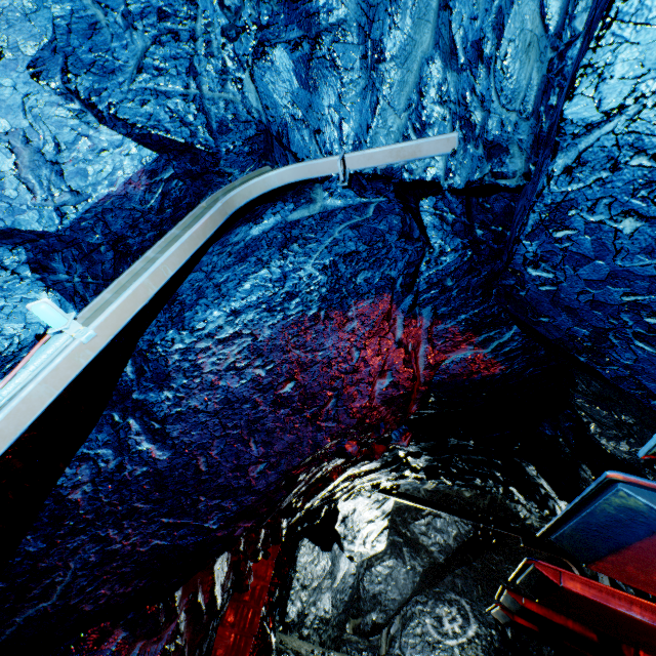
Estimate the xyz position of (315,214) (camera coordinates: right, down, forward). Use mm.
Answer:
(-89, -786, 2275)

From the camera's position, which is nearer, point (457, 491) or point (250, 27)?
point (250, 27)

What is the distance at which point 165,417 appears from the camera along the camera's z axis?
2.13m

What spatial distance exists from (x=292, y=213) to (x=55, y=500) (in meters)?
2.42

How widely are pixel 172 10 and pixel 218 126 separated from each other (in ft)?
2.04

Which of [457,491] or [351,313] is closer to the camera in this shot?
[351,313]

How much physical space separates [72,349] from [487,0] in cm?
267

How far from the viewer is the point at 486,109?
1.90 meters

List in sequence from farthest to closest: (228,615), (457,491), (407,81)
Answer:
1. (457,491)
2. (228,615)
3. (407,81)

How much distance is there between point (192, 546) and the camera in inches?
98.4

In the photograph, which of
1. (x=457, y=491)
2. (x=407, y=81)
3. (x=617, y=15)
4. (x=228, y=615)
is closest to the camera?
(x=617, y=15)

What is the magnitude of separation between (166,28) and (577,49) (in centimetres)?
219

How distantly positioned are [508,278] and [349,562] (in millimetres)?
15157

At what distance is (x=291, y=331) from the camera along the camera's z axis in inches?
86.1

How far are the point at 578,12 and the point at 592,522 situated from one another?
10.9 ft

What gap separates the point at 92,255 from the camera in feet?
7.23

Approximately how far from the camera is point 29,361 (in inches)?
57.8

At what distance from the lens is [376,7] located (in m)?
1.91

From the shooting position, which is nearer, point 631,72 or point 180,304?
point 631,72

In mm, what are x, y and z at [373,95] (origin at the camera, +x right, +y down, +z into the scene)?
(294, -1497, 2115)

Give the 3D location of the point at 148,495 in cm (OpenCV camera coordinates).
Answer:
(-125, 117, 228)

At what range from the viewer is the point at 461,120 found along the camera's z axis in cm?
200

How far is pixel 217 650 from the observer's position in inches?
175
